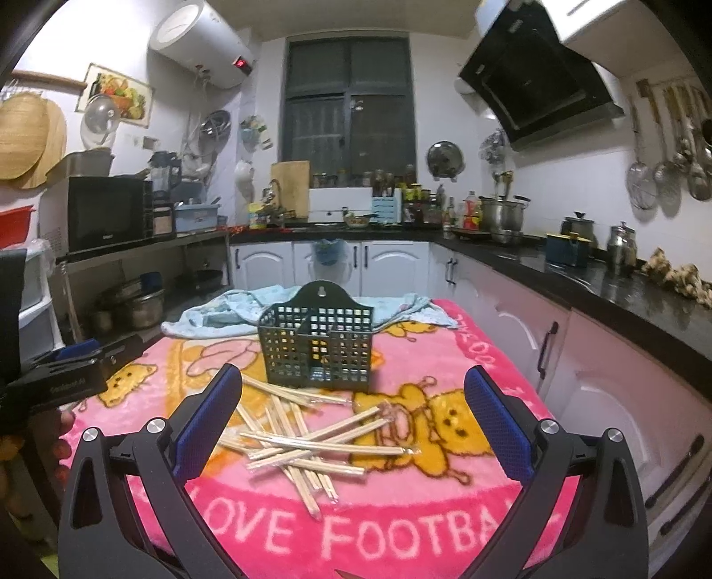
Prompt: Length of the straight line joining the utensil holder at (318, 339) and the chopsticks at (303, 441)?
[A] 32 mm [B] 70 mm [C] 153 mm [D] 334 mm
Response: [C]

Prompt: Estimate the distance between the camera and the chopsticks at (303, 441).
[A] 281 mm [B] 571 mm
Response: [A]

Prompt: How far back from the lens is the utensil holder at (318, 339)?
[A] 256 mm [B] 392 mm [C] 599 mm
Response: [B]

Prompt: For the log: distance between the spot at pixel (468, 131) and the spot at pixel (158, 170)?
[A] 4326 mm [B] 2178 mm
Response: [B]

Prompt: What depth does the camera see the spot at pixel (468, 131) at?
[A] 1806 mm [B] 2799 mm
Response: [A]

